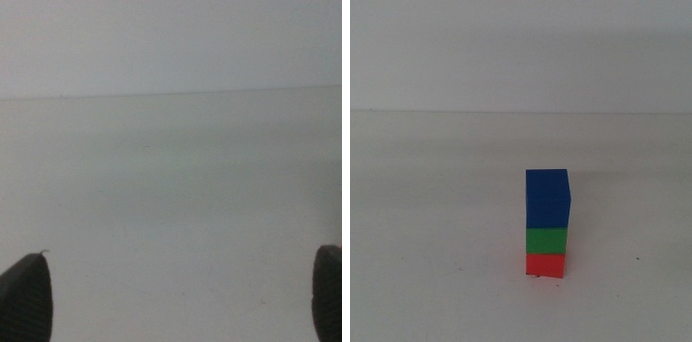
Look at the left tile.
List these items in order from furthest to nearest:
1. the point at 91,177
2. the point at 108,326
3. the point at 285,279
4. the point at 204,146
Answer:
the point at 204,146, the point at 91,177, the point at 285,279, the point at 108,326

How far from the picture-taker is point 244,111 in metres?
0.667

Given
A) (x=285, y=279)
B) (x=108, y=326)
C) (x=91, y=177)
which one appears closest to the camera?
(x=108, y=326)

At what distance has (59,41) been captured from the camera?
1.928 ft

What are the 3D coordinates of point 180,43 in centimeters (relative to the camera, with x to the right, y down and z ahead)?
(1.4, -18.2, 61.5)

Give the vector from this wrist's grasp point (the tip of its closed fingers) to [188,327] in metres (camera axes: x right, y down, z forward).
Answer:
(0.015, 0.128, 0.316)

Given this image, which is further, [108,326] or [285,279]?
[285,279]

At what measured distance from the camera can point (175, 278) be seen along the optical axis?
0.470 metres

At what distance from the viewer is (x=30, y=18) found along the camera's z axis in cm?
55.8

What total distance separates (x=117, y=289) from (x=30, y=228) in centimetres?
13.0

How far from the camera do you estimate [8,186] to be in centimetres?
54.0

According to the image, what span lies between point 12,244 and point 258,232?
28.6 centimetres

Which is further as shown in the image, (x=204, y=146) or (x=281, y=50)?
(x=281, y=50)

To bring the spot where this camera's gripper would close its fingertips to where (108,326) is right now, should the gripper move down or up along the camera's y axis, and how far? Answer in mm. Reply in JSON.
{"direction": "down", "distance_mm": 124}

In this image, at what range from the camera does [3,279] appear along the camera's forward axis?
0.100 m

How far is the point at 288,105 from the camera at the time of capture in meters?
0.683

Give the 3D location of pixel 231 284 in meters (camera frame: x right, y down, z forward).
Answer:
(0.066, 0.124, 0.471)

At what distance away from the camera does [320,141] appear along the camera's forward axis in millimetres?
633

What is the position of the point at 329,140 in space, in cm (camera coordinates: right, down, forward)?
(23.2, -4.5, 63.6)

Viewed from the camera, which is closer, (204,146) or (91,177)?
(91,177)

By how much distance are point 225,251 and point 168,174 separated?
133 mm

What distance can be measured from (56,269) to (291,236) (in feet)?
0.901

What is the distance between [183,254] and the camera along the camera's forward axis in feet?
1.613

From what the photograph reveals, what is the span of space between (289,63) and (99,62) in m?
0.290

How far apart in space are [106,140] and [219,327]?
11.71 inches

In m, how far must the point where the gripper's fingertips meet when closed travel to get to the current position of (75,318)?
0.350

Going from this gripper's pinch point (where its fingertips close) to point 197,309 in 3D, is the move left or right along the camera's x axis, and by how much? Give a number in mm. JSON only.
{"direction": "right", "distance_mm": 25}
